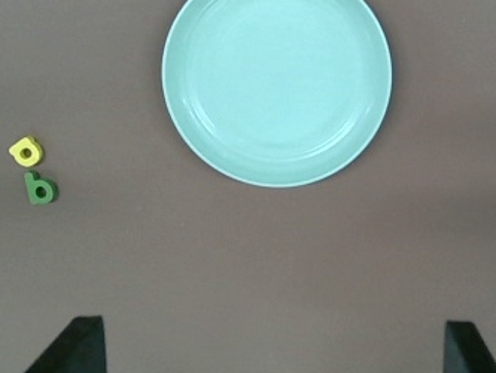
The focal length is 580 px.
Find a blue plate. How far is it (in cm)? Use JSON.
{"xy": [276, 60], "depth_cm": 51.3}
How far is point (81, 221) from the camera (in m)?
0.561
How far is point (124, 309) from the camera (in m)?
0.585
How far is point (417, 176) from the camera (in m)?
0.545
